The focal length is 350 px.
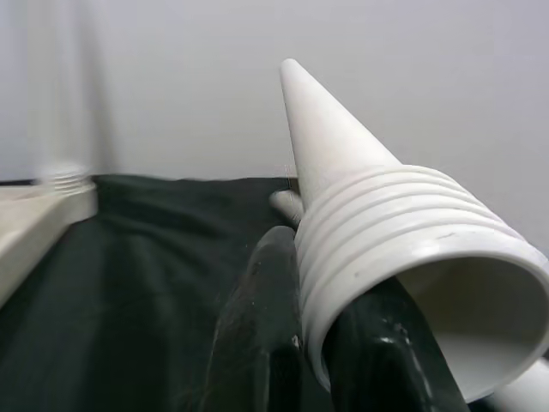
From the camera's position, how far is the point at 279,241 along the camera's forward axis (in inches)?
2.79

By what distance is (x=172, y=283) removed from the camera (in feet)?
1.065

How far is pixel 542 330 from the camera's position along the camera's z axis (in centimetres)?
6.2

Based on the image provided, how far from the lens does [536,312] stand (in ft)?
0.205

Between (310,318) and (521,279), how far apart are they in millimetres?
39

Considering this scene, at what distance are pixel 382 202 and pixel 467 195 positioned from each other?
0.059ft

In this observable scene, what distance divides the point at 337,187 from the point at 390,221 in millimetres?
16

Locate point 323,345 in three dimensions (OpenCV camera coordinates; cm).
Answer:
(0.9, 2.7, 6.4)

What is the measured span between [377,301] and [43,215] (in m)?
0.399

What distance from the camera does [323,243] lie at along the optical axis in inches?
2.67

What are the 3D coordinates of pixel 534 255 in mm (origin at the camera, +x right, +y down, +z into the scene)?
(43, 9, 57)

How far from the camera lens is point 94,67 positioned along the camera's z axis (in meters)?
0.535

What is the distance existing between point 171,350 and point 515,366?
0.240m

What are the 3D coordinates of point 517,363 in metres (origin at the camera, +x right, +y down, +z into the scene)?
(0.048, 0.032, 0.067)

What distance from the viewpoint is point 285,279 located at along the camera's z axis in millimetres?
61

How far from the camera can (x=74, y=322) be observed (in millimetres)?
270

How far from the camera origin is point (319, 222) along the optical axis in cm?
7.1
